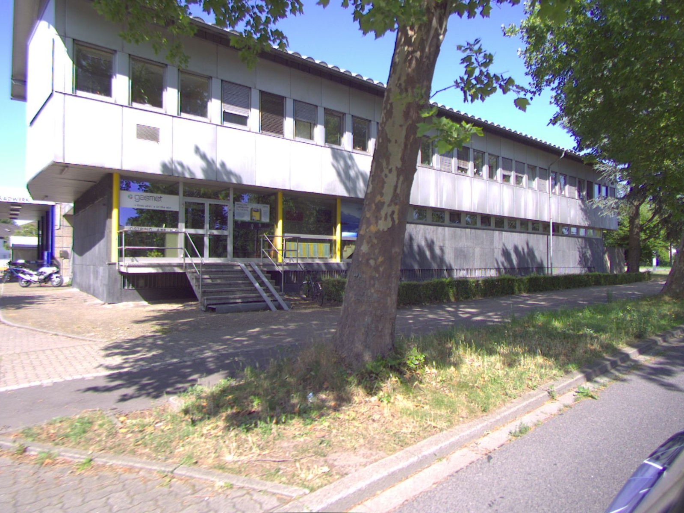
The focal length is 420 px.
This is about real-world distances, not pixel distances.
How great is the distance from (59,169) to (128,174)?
1.88 m

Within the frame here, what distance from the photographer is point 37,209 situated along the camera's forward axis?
2650cm

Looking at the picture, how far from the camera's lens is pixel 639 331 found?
8010 mm

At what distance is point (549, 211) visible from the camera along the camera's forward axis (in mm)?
29333

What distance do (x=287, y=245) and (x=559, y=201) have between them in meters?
22.0

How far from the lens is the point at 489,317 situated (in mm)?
11017

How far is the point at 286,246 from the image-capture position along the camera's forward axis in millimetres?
17079

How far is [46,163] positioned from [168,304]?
5134 mm

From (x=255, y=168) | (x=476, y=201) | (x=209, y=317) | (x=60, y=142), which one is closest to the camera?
(x=209, y=317)

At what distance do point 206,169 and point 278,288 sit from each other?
4.62 m

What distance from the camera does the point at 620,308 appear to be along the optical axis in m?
11.2

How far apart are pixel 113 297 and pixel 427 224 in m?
15.0

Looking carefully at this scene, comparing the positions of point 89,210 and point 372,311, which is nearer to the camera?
point 372,311

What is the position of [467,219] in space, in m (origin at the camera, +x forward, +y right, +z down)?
(24.32, 7.01, -2.02)

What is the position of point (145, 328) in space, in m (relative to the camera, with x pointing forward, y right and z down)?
(8.69, -4.13, 1.45)

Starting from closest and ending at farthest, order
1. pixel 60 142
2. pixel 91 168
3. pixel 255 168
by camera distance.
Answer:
pixel 60 142 → pixel 91 168 → pixel 255 168

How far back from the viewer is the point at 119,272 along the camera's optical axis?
12639 mm

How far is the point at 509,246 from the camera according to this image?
88.7 feet

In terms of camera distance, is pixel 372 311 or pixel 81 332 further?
pixel 372 311

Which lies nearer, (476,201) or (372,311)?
(372,311)

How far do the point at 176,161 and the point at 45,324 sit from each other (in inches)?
250

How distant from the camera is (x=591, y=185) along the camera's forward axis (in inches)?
1326

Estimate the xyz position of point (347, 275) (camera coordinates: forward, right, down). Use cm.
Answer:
(1852, 23, 80)
